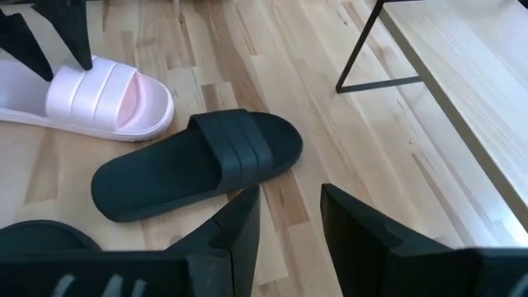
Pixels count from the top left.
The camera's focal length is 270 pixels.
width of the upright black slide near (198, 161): 9 centimetres
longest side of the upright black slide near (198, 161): 24 centimetres
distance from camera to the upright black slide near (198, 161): 30 centimetres
